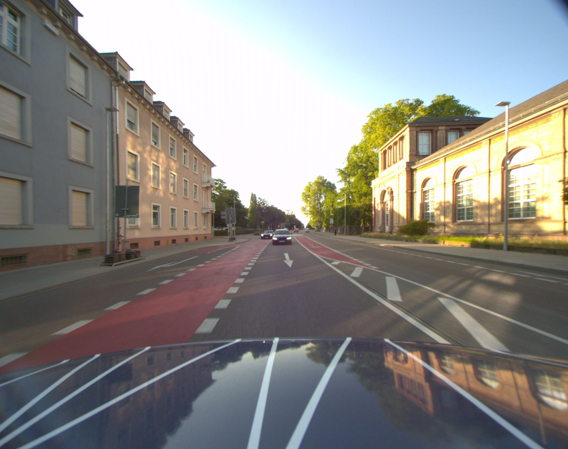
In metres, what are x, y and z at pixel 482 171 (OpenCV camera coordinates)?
(18.47, -4.90, 20.79)

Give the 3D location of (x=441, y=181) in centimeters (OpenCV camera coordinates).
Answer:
(1823, -490, 2569)

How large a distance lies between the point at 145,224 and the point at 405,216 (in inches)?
1249

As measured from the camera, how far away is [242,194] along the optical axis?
215 ft

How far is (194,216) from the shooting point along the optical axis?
82.6 ft

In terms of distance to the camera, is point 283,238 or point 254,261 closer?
point 254,261

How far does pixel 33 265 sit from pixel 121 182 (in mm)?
6890

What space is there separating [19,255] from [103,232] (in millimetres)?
4135

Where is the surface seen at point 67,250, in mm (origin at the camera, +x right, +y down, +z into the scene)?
(-10577, 1271, 10046)

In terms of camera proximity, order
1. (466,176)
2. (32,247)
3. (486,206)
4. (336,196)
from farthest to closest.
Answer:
(336,196) > (466,176) > (486,206) > (32,247)

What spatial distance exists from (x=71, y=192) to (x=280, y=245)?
14.5 meters

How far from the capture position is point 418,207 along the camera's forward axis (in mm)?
29769

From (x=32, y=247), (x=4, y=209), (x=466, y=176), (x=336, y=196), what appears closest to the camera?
(x=4, y=209)

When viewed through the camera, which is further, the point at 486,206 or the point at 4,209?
the point at 486,206

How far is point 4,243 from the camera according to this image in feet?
25.3

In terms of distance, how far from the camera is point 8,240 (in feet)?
25.6

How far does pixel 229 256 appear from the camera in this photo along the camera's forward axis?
1339cm

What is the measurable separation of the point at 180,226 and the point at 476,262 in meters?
23.0

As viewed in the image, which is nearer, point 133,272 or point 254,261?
point 133,272

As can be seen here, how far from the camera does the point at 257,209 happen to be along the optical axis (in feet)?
188

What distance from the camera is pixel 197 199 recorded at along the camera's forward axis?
26589 millimetres

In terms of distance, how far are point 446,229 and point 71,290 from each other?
31090mm

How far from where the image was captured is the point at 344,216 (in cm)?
4606
